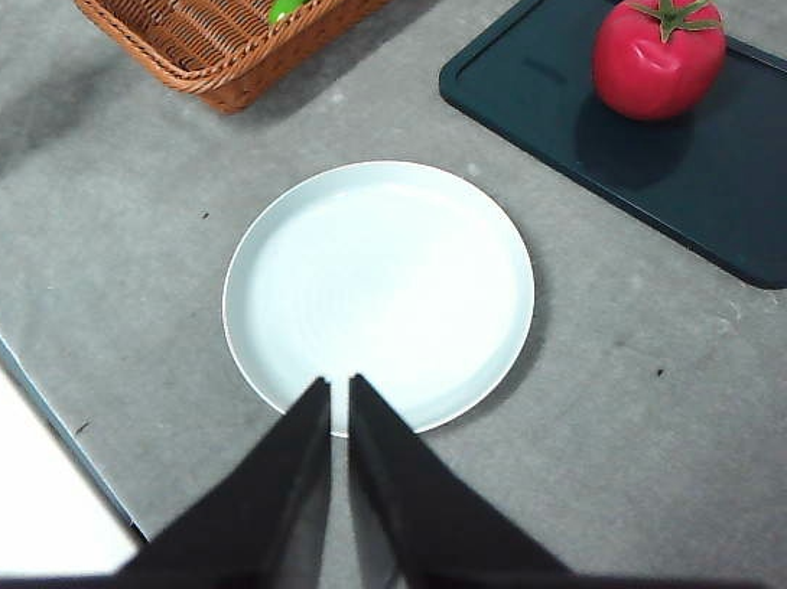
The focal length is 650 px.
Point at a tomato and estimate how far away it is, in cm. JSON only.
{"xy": [657, 49], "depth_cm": 38.6}
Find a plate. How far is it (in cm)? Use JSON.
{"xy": [379, 290], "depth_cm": 40.2}
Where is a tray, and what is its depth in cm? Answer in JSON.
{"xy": [672, 172], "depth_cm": 41.0}
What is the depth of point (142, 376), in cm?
40.2
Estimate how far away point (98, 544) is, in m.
0.36
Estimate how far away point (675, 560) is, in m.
0.31
